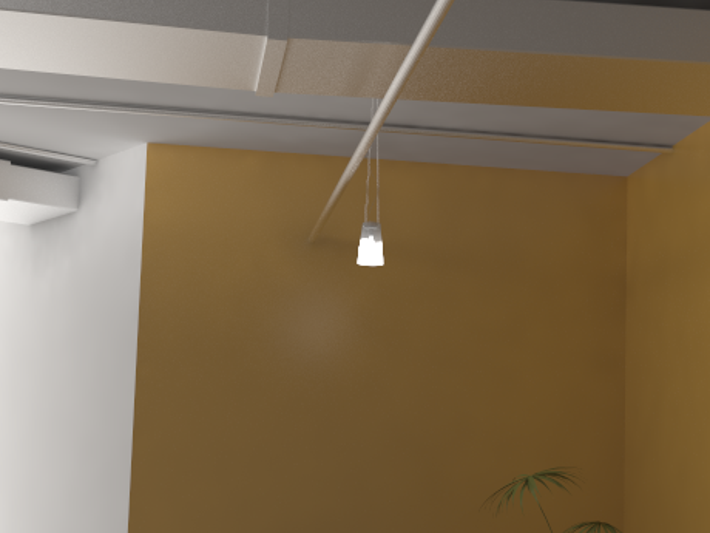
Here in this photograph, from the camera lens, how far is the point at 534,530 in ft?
36.5

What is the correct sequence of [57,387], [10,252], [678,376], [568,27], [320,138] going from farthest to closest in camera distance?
[10,252], [57,387], [320,138], [678,376], [568,27]

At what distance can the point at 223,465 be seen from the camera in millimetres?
10875

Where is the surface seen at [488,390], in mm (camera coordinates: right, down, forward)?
(1105, 1022, 11244)

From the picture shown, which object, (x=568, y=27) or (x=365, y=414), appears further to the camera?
(x=365, y=414)

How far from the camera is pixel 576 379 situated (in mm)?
11357

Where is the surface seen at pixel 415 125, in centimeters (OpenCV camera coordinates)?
(46, -105, 1035)

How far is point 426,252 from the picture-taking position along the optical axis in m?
11.4

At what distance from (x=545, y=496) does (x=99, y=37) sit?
5834 mm

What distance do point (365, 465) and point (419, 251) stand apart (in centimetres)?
183

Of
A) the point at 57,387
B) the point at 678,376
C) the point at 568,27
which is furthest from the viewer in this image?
the point at 57,387

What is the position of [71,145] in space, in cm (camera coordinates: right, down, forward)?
(-230, -97, 1142)

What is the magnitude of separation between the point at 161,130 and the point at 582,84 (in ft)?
13.8

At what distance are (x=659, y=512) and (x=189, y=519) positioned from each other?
3.68 meters

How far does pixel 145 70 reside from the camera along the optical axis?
7.61 metres

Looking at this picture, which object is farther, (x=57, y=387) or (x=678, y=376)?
(x=57, y=387)

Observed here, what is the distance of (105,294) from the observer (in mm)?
11464

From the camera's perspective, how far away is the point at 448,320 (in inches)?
445

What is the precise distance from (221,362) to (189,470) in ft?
2.92

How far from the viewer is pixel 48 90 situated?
32.2 feet

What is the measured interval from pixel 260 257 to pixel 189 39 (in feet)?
14.0

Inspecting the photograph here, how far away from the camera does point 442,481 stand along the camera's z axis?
11082 millimetres
